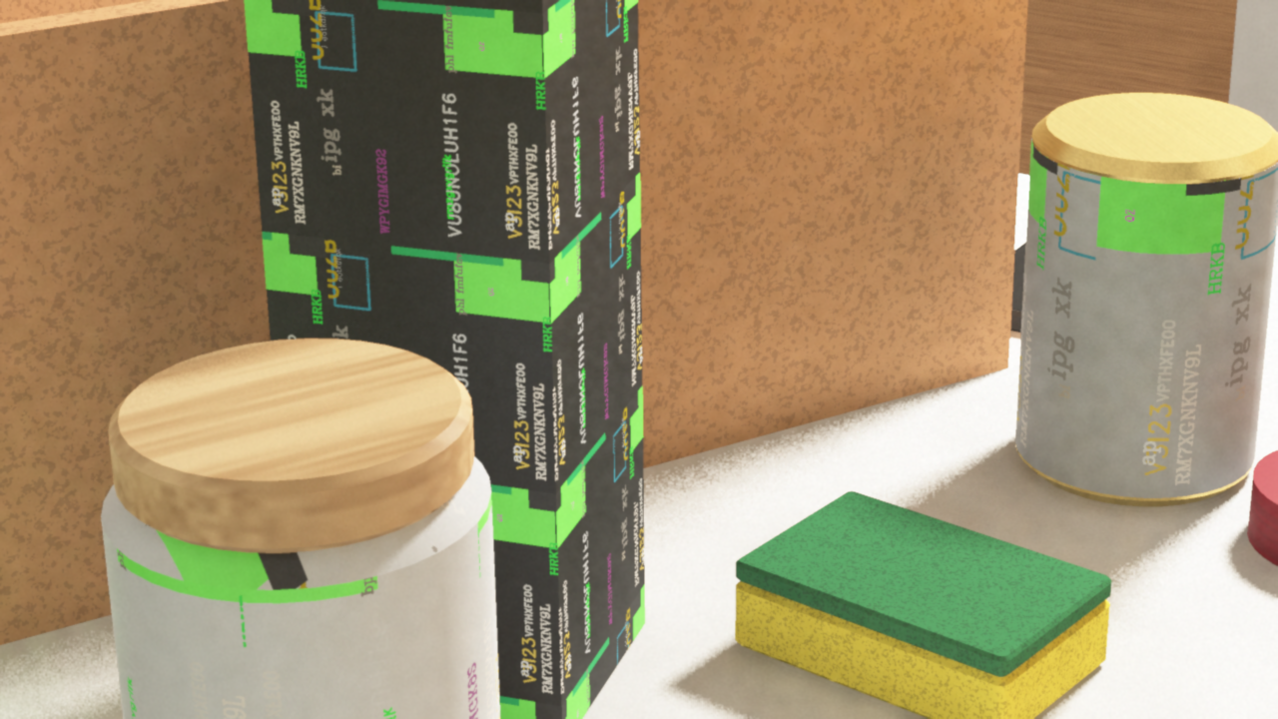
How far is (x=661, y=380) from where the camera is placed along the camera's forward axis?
77.3cm

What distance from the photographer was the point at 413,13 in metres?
0.565

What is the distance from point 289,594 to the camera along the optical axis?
46.0 cm

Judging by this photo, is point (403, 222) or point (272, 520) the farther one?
point (403, 222)

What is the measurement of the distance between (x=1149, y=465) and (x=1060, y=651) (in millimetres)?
118

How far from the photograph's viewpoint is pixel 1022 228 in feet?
3.196

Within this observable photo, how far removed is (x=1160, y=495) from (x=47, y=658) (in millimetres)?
328

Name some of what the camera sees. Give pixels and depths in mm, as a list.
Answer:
- can (1146, 297): 722 mm

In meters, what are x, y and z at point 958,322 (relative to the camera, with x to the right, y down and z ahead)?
(0.107, -0.013, 0.830)

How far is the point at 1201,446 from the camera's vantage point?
74.3 centimetres

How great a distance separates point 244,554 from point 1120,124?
1.211ft

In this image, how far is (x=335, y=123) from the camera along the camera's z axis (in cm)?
58.2

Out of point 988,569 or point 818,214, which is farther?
point 818,214

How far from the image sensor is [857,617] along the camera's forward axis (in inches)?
25.43

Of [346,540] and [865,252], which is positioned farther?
[865,252]

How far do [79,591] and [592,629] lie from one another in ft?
0.497

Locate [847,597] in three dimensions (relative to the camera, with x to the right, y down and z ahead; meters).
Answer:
(0.054, 0.062, 0.649)

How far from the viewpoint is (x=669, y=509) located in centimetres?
75.5
